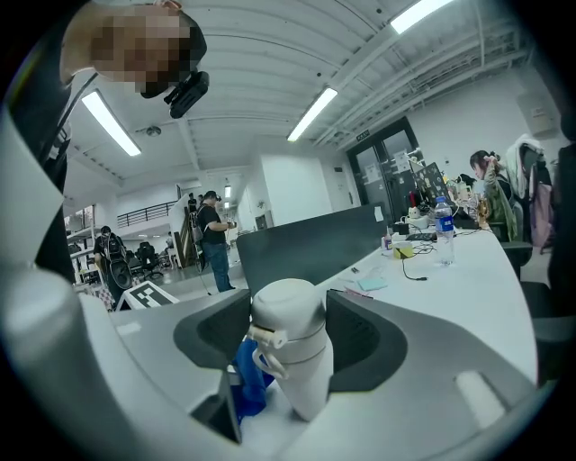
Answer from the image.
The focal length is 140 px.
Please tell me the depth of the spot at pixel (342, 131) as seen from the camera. 249.7 centimetres.
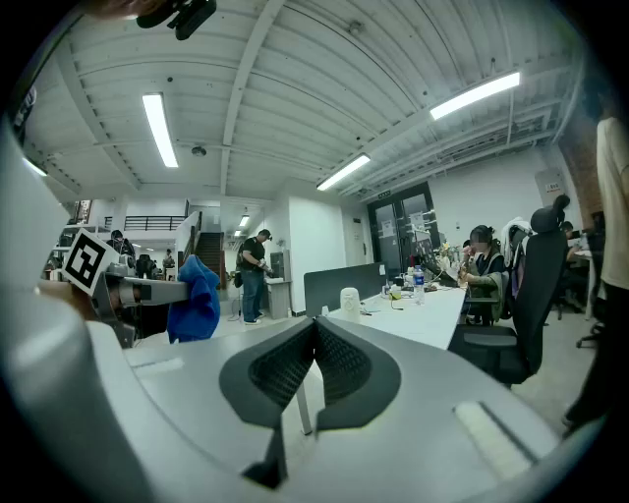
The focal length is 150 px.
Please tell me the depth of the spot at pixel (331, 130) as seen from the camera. 187.2 centimetres.
